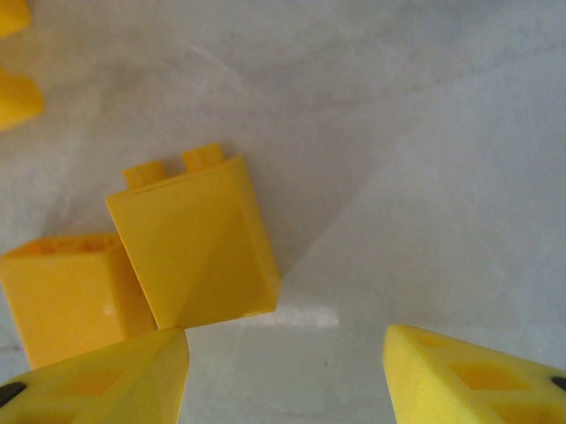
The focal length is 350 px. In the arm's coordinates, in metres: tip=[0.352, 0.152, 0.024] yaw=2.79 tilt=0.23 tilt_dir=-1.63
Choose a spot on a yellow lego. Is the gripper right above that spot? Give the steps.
Yellow lego: pixel (191, 230)
Going straight down, the gripper lands at: (286, 322)
Error right in the image: about -0.022 m
Error up in the image: about 0.034 m
Image right, in the arm's axes = (cos(yaw), sin(yaw)) = (cos(2.79), sin(2.79)) = (-0.939, 0.344)
Image up, in the arm's axes = (-sin(yaw), cos(yaw)) = (-0.344, -0.939)
Move = error right * image right + error up * image up = -0.022 * (-0.939, 0.344) + 0.034 * (-0.344, -0.939) = (0.009, -0.039) m
Target = tip + move = (0.352, 0.152) + (0.009, -0.039) = (0.361, 0.113) m
Distance to move = sqrt(0.009^2 + (-0.039)^2) = 0.040 m
Lined up (within 0.02 m)? 0.040 >= 0.02, so no
